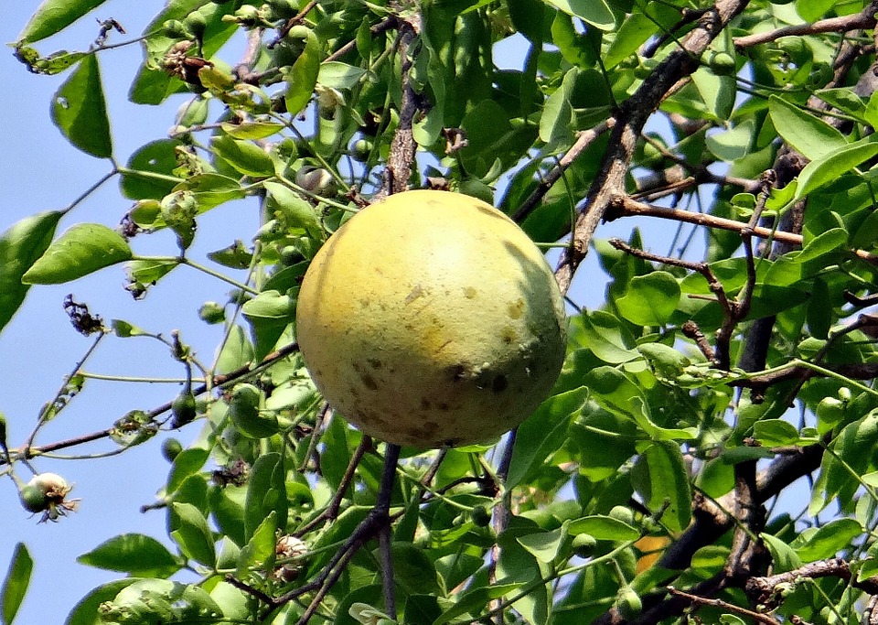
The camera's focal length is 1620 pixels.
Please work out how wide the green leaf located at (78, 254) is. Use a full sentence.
The green leaf located at (78, 254) has a width of 0.018 m.
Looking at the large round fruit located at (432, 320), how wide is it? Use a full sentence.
For the large round fruit located at (432, 320), the width is 0.092 m.
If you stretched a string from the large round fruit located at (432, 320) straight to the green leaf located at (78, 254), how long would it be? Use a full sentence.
The estimated distance from the green leaf located at (78, 254) to the large round fruit located at (432, 320) is 0.147 m.
